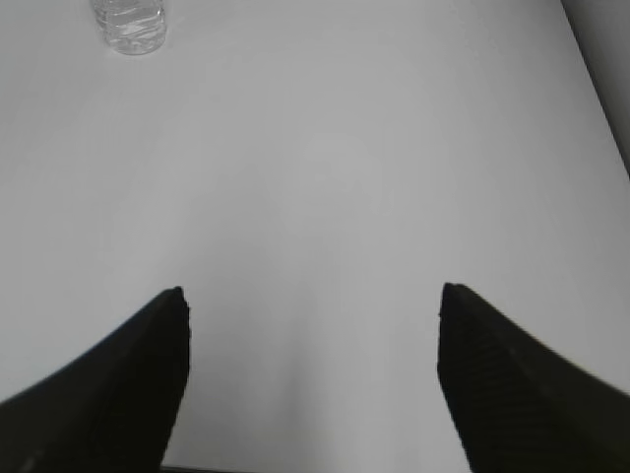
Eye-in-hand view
1. how far away is the table @ 345,177 from the camera in this shot
Report lengths in cm. Leave out the unit.
45.2
2. Estimate how far from the lens the spot at pixel 555,113 is. Report lengths in cm. Leave out the unit.
53.0
3. How far into the scene is the spot at pixel 192,181, counting from the camera? Report lengths in cm. Leave out the unit.
43.3
